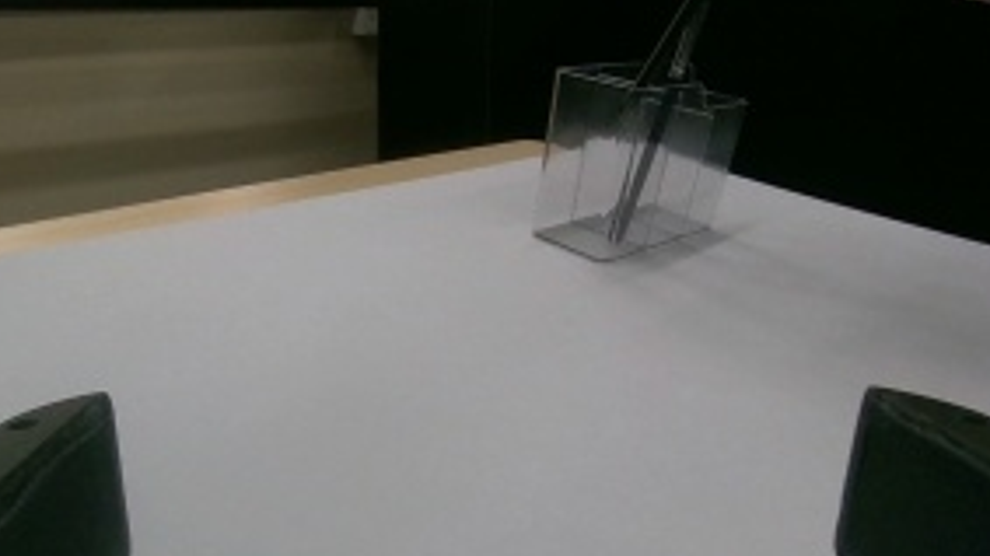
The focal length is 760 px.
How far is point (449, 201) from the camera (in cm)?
53.4
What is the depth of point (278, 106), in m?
1.755
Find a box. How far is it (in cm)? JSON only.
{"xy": [694, 169], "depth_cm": 46.8}
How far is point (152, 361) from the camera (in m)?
0.318
